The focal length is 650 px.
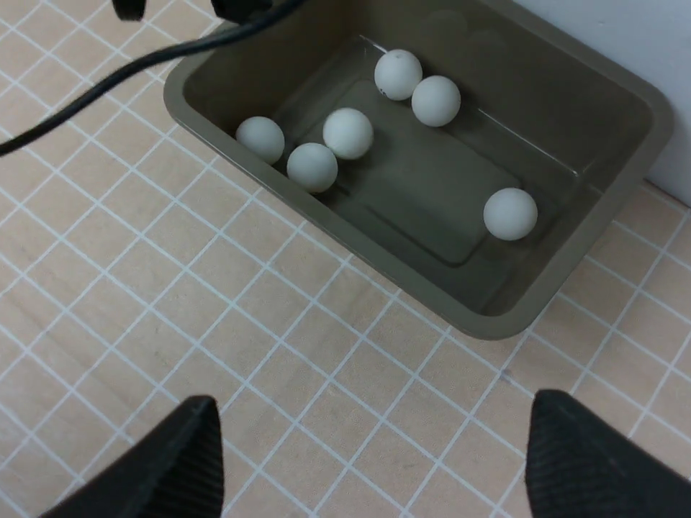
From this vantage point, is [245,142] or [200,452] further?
[245,142]

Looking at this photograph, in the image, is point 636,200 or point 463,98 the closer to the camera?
point 636,200

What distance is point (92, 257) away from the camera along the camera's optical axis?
1.694 ft

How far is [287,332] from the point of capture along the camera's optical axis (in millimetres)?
490

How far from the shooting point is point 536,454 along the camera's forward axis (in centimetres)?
11.3

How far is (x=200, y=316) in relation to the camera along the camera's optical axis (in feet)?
1.63

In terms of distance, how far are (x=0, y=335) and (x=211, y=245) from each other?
0.550ft

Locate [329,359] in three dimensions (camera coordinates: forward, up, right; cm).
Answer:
(48.2, -7.4, -1.2)

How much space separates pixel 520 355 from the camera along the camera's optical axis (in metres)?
0.48

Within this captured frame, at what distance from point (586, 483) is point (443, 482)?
0.38 m

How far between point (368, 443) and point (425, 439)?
0.04 meters

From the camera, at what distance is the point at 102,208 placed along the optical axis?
533 millimetres

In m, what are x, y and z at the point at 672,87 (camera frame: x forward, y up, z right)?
(0.460, 0.121, 0.230)

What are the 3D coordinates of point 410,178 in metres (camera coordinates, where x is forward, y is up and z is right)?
(0.541, 0.067, 0.054)

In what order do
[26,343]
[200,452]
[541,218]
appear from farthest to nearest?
[541,218] → [26,343] → [200,452]

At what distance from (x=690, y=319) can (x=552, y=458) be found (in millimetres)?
448

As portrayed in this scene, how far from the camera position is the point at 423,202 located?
1.746ft

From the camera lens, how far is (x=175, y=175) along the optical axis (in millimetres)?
544

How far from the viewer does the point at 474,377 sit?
0.47 meters

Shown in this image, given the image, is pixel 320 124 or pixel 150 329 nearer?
pixel 150 329

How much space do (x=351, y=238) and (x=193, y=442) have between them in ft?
1.07

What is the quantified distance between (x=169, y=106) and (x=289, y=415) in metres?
0.23

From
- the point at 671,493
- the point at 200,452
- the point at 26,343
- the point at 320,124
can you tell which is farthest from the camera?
the point at 320,124
